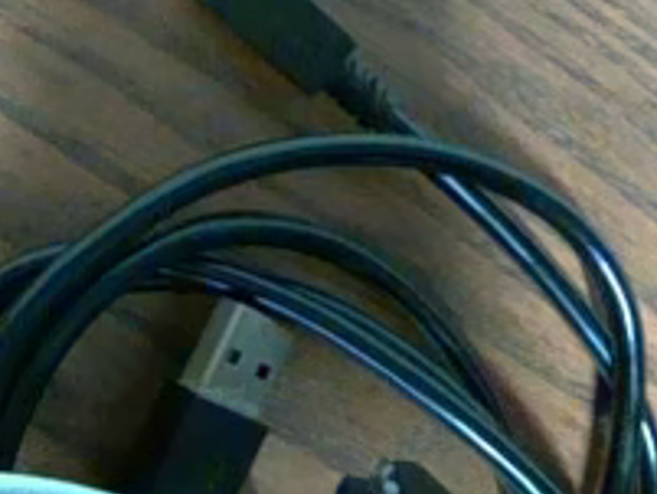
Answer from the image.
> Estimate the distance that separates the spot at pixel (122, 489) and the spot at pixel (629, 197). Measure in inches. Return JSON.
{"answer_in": 3.6}
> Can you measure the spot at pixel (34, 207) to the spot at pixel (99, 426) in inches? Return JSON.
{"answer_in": 1.2}
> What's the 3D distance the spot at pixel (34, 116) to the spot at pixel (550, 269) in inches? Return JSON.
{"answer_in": 3.2}
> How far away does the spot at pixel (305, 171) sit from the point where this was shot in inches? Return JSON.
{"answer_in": 6.0}
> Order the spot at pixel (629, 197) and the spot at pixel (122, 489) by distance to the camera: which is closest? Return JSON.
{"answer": "spot at pixel (122, 489)"}
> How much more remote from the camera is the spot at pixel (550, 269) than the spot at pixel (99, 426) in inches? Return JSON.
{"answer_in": 1.1}
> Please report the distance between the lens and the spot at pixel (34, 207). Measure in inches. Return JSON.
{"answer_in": 5.4}
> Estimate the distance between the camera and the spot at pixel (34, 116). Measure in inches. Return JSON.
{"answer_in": 5.4}
